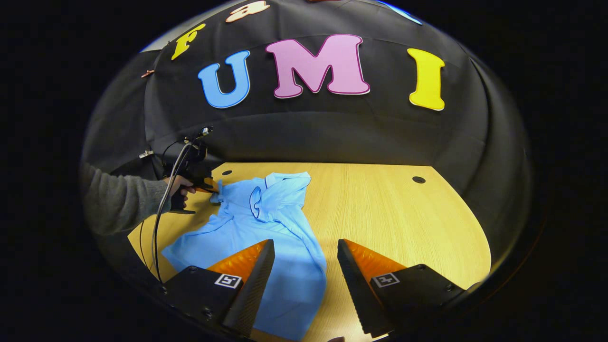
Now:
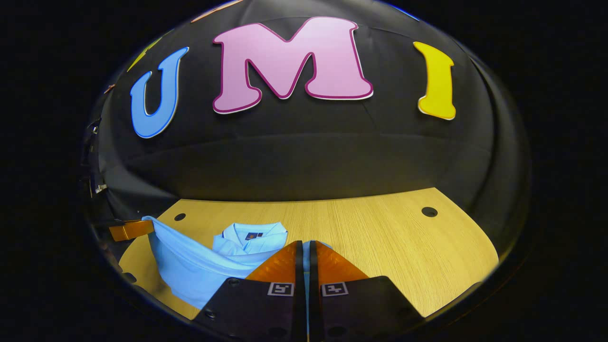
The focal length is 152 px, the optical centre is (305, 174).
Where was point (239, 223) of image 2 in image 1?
[277, 173]
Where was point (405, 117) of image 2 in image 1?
[400, 106]
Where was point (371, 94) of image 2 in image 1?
[369, 91]
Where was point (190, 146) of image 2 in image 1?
[247, 119]
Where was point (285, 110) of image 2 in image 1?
[316, 99]
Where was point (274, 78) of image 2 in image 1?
[309, 80]
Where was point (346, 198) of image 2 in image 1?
[356, 164]
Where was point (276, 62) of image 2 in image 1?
[309, 70]
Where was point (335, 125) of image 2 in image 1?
[346, 110]
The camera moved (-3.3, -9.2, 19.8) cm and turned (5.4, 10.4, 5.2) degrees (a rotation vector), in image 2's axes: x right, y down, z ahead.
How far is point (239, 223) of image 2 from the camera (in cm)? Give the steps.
Same point in image 1: (277, 173)
Lens distortion: too large to triangulate
Depth ≈ 38.6 cm
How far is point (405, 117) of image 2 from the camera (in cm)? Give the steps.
Same point in image 1: (400, 106)
Lens distortion: too large to triangulate
Depth ≈ 29.6 cm
